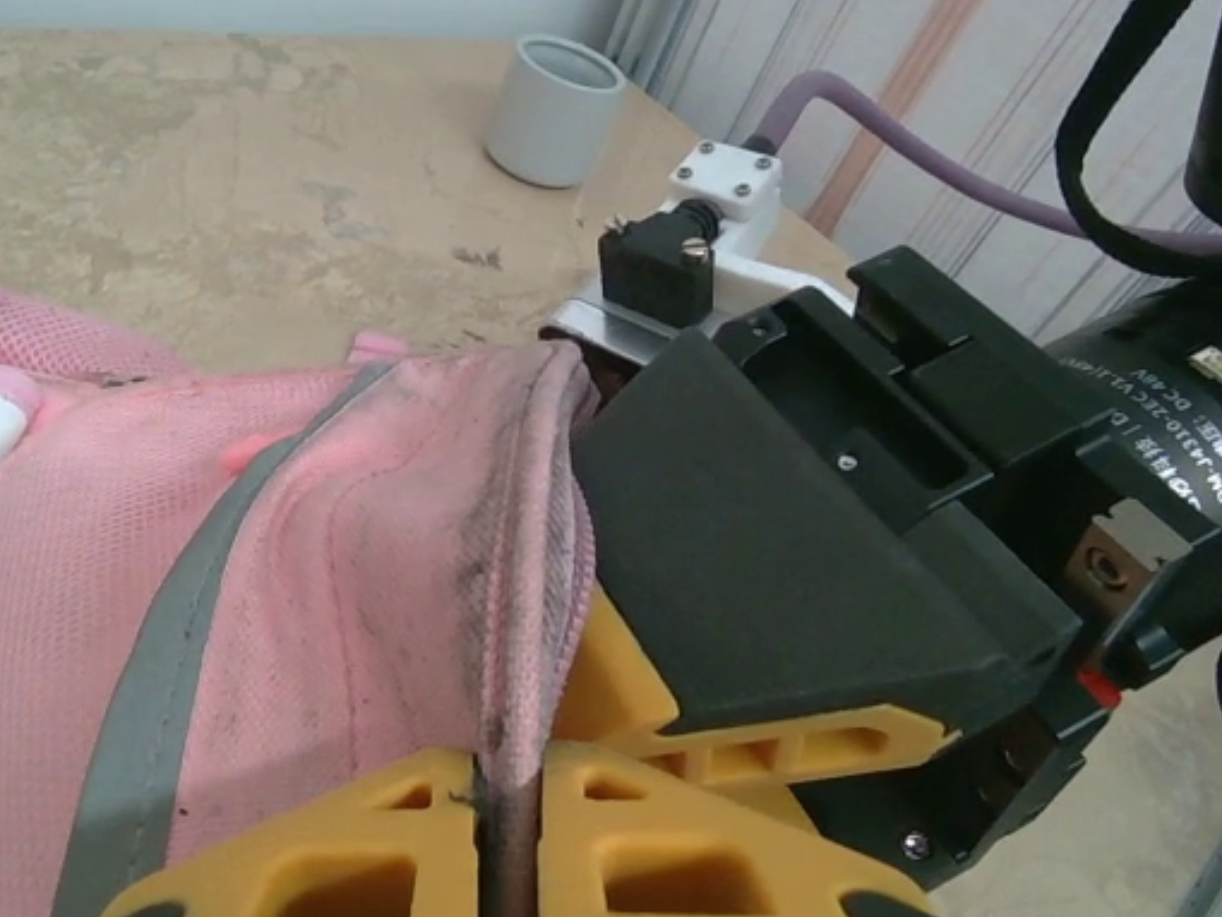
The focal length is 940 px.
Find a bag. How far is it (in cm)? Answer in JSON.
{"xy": [87, 601], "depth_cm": 21.0}
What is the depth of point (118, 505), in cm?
22.9
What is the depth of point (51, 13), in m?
0.610
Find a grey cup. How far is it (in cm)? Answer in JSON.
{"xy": [558, 109], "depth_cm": 57.9}
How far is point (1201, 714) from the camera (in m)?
0.450
